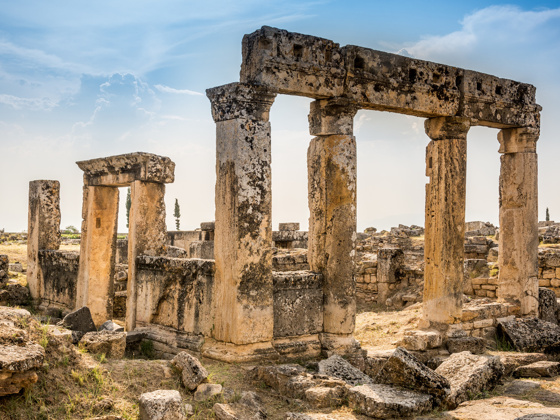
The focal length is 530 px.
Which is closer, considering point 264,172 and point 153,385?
point 153,385

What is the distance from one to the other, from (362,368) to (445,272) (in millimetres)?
2613

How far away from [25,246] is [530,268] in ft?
67.2

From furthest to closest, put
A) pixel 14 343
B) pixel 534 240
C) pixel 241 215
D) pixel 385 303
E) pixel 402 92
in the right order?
pixel 385 303
pixel 534 240
pixel 402 92
pixel 241 215
pixel 14 343

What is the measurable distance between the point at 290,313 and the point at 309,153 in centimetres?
250

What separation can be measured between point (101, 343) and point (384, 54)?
6059mm

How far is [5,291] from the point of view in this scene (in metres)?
10.9

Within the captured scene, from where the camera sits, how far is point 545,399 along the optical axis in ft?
21.5

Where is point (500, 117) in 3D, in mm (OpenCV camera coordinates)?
(4084, -1706, 10001)

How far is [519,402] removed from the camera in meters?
6.27

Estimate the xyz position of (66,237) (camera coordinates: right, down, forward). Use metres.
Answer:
(-11.63, 1.51, 28.84)

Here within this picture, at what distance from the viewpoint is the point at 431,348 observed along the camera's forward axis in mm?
8817

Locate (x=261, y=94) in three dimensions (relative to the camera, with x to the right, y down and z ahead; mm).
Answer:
(-262, -1591, 7427)

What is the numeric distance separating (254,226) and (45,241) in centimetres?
645

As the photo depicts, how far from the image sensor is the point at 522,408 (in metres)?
6.02

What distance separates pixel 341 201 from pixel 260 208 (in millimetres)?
1395

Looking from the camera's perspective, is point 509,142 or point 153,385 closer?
point 153,385

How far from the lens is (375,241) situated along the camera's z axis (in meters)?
21.3

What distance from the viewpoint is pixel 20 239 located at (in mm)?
29018

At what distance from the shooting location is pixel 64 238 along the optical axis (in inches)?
1088

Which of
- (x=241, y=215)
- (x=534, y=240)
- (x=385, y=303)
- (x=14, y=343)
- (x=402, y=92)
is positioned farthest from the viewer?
(x=385, y=303)

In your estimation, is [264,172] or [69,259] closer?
[264,172]

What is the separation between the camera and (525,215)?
1038 centimetres
